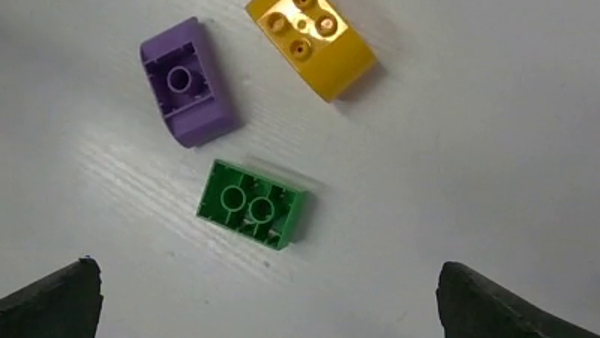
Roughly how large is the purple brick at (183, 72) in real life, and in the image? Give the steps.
Physical size ≈ 6.0 cm
Edges: (167, 30), (209, 139)
Size in pixels = sqrt((209 - 167)^2 + (139 - 30)^2) = 117 px
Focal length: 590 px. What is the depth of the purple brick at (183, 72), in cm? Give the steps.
Distance = focal length * physical size / size in pixels = 590 * 6.0 / 117 = 30.3 cm
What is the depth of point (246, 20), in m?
0.311
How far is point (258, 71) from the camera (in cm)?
31.1
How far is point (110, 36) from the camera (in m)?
0.332
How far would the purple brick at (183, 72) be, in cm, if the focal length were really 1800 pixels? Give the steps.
Distance = focal length * physical size / size in pixels = 1800 * 6.0 / 117 = 92.3 cm
